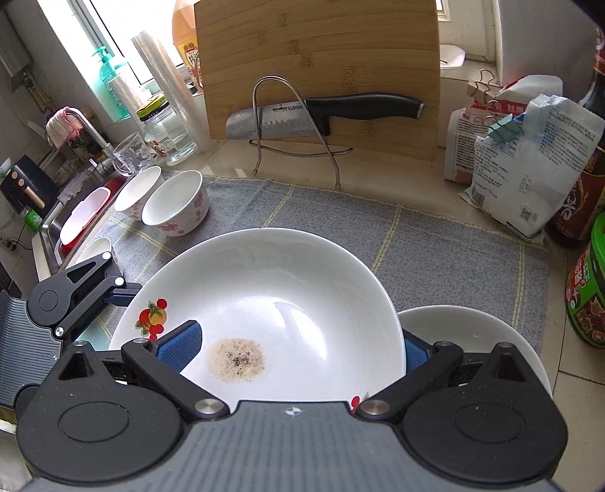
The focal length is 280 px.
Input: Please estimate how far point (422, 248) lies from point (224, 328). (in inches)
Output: I'd say 7.8 inches.
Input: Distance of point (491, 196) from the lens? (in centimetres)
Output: Somewhere near 22.4 centimetres.
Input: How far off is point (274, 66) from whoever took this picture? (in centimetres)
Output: Looks like 29.1 centimetres.
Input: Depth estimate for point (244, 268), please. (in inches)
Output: Estimated at 6.6 inches.
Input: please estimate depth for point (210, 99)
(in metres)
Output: 0.383 metres.
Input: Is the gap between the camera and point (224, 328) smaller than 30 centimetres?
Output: Yes
